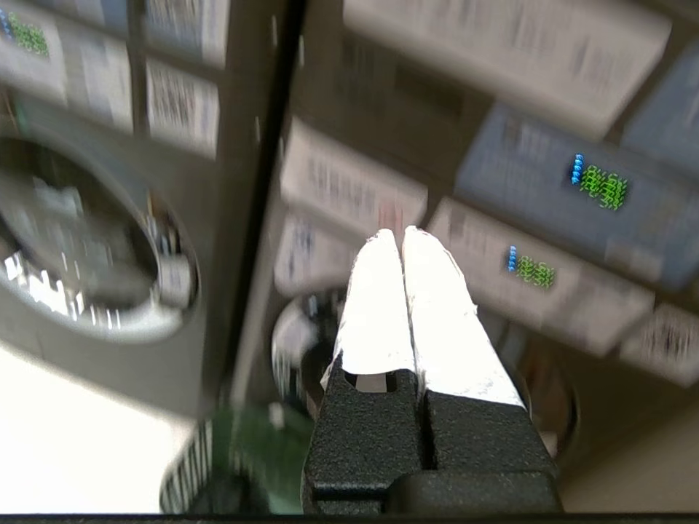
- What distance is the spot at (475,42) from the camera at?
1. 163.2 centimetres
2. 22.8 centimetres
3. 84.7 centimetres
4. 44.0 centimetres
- 4
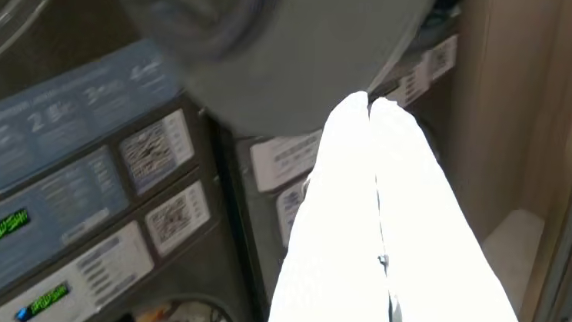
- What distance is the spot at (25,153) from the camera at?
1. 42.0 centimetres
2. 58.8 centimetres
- 2
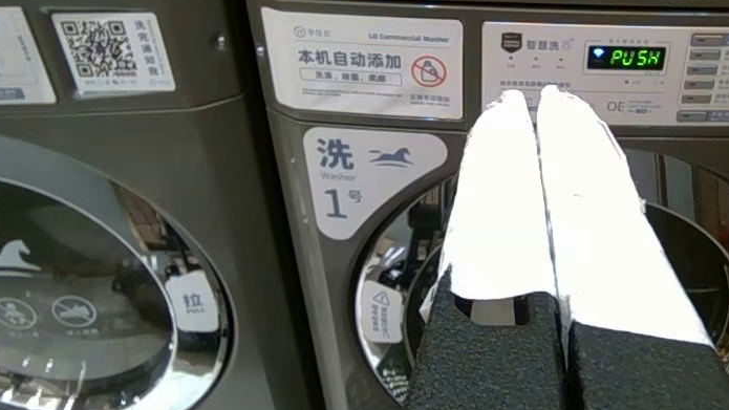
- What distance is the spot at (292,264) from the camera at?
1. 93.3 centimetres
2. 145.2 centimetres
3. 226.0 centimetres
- 1
